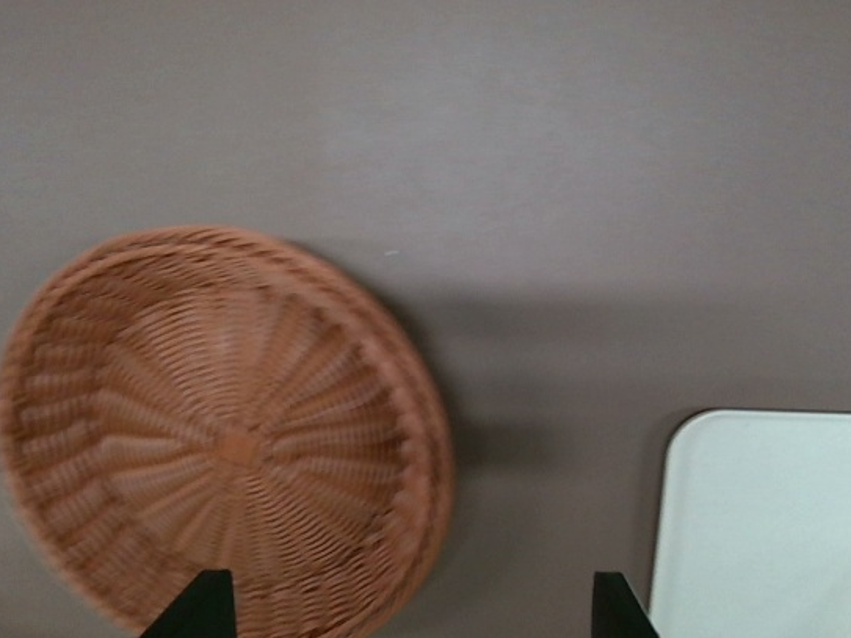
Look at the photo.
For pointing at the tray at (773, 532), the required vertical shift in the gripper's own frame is down.
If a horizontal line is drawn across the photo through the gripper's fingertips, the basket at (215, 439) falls above it.
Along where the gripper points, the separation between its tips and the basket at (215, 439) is 10.0 in.
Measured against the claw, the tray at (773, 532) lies right.
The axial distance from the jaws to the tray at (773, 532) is 9.7 in.
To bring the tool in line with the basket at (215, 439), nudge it left.
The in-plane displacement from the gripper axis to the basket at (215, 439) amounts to 6.2 in to the left and 1.1 in down.
